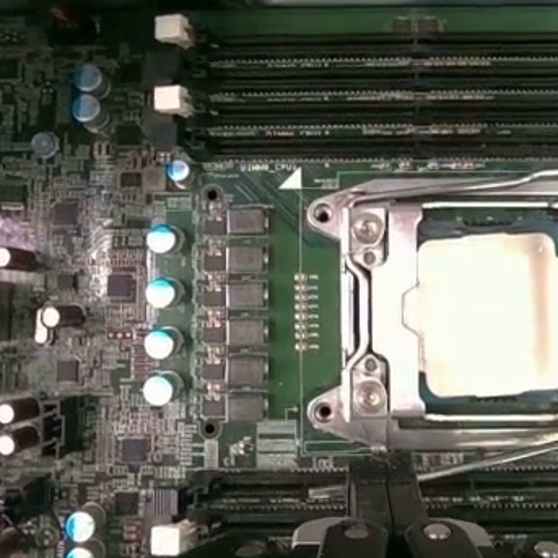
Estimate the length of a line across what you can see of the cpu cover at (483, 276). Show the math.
True span ≈ 7.5 cm
Opposite edges: (480, 181), (491, 451)
Span in the image = √((491 − 480)² + (451 − 181)²) = 270 px
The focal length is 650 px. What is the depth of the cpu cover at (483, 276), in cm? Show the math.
Depth = focal length × true span ÷ span in the image = 650 × 7.5 ÷ 270 = 18.1 cm
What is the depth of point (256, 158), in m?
0.187
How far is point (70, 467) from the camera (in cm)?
17.9
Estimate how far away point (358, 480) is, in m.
0.142
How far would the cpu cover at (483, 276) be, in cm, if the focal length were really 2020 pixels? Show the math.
Depth = focal length × true span ÷ span in the image = 2020 × 7.5 ÷ 270 = 56.1 cm
